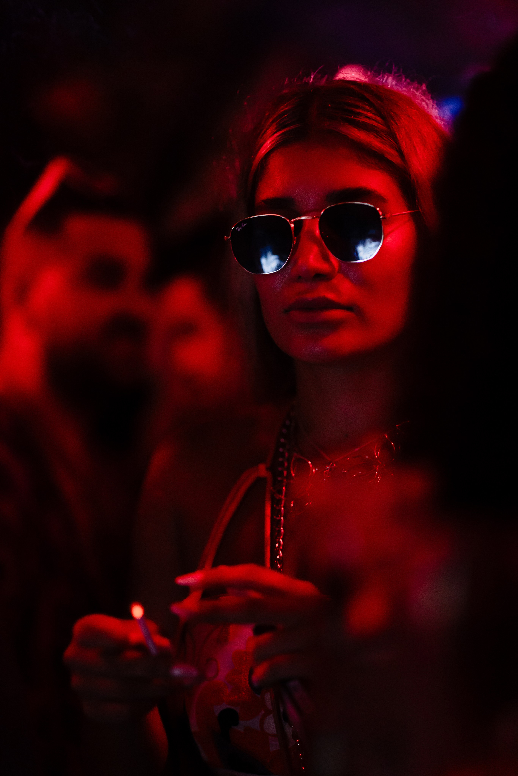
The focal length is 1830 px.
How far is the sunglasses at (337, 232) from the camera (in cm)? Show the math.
Endpoints: (229, 234), (418, 210)
Actual span ≈ 15.1 cm
Apparent span = √((418 − 229)² + (234 − 210)²) = 191 px
Distance from the camera = focal length × actual span ÷ apparent span = 1830 × 15.1 ÷ 191 = 144.7 cm
